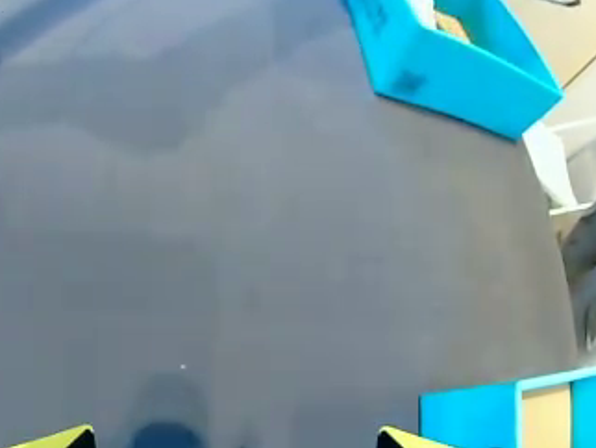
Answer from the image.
How far away does the spot at (89, 56) sit from the point where this was shot? (Unit: mm)
~444 millimetres.

How far is the spot at (91, 219) away from the spot at (539, 156)? (Unit: mm)
~1486 millimetres.

How far into the scene is the spot at (91, 219), counting from the camera? (Unit: mm)
~349 millimetres.

How far from the camera would you say the spot at (530, 50) is? (Unit: mm)
~571 millimetres.

